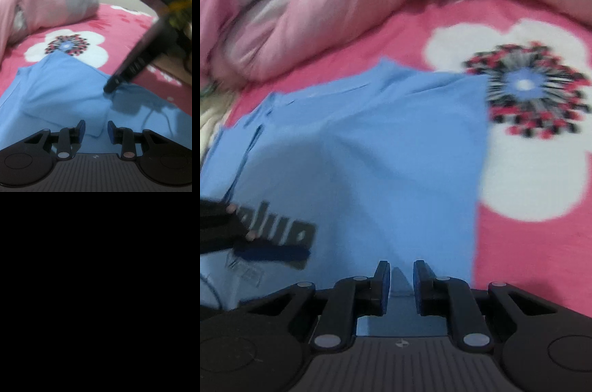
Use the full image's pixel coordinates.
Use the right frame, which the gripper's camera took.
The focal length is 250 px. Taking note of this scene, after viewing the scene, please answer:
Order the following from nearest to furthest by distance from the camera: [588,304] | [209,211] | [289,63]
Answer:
[588,304] → [209,211] → [289,63]

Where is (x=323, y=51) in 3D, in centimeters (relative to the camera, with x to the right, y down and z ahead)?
(-11.6, -23.2, 35.3)

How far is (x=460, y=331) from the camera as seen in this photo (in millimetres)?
58

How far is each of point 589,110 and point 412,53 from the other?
0.661 ft

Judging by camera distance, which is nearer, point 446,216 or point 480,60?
point 446,216

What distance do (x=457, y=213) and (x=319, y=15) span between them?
1.038ft

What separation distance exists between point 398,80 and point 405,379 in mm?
266

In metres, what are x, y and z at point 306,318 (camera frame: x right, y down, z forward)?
(-0.029, 0.038, 0.071)

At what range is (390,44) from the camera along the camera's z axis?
29.0cm

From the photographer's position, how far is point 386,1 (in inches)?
11.06

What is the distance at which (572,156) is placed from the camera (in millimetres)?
164

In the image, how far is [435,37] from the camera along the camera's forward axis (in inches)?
10.51

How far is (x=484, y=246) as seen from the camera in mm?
168

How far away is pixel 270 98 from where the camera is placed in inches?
13.88

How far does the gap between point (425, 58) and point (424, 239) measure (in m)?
0.202

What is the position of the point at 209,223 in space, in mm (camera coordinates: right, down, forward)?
(-130, 17, 143)

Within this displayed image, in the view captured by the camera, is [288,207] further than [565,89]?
Yes

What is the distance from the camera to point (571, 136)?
16.9 cm

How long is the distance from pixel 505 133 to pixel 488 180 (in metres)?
0.046

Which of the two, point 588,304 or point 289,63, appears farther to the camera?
point 289,63

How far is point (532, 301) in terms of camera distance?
0.237ft

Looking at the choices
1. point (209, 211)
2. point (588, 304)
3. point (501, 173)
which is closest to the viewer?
point (588, 304)

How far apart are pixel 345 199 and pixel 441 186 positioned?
0.286 ft
